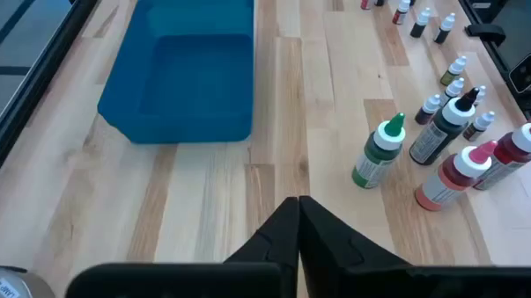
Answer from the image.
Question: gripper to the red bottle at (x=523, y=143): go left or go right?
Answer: right

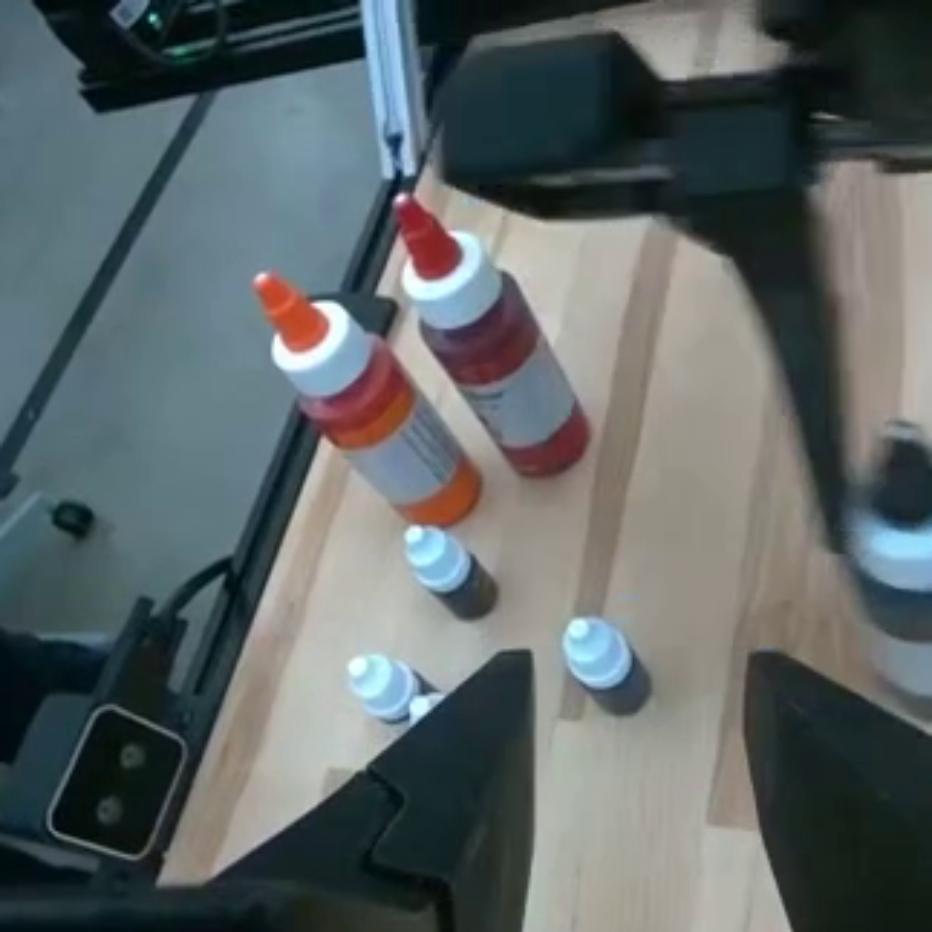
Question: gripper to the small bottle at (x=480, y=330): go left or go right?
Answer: left

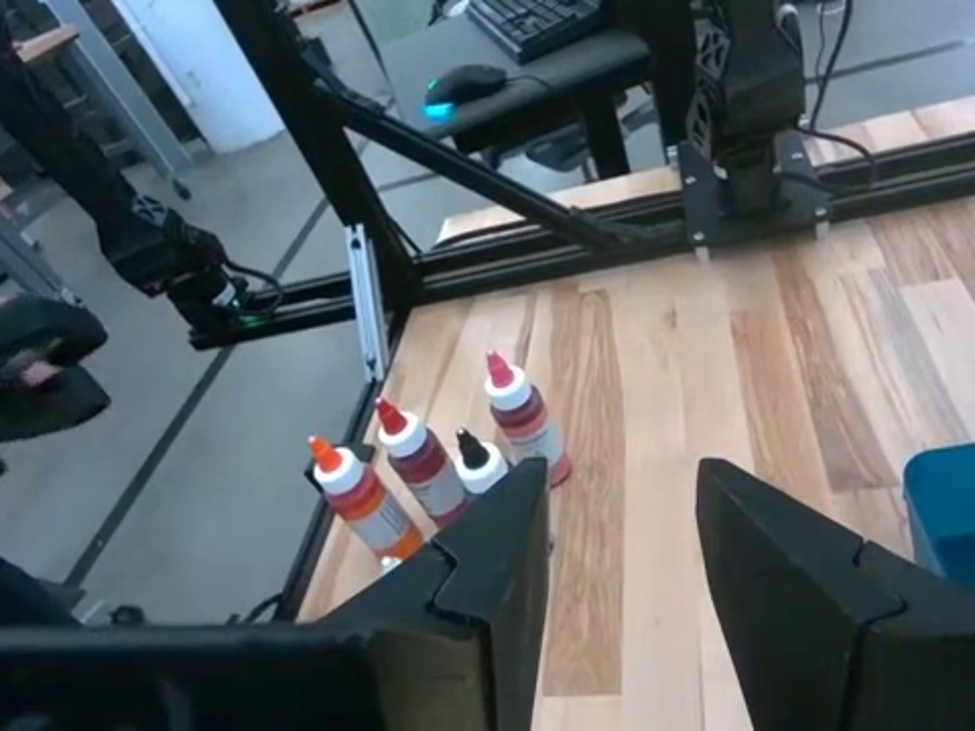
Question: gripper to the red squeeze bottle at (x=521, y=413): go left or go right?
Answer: left

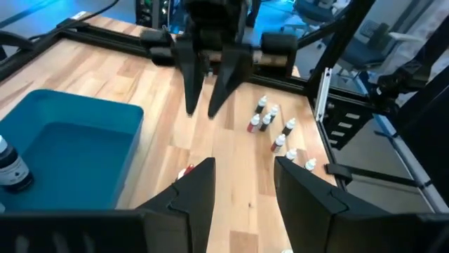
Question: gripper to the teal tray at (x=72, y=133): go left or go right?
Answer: left

